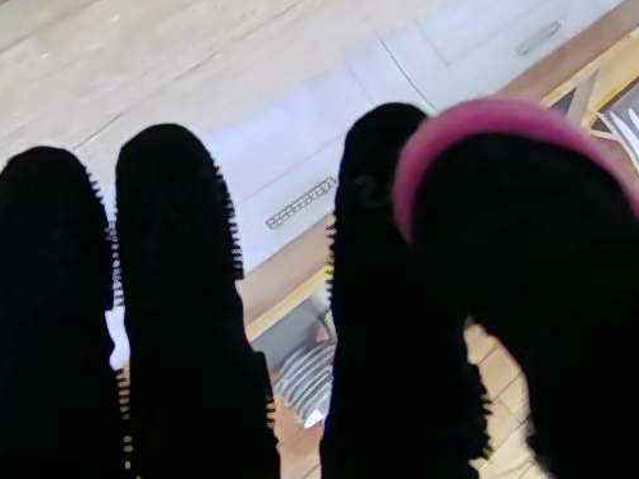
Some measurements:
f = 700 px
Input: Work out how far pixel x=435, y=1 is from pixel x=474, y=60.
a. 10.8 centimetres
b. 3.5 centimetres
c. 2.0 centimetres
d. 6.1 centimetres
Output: a
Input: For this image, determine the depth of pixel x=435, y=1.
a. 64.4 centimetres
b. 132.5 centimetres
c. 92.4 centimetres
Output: a
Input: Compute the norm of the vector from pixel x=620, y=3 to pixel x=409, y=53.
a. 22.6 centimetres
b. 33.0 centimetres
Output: b
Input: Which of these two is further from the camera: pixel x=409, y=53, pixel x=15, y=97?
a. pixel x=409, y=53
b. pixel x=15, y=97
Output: a
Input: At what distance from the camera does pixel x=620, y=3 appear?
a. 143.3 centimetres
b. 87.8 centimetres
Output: b
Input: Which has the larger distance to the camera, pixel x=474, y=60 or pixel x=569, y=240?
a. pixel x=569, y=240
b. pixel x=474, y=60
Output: b
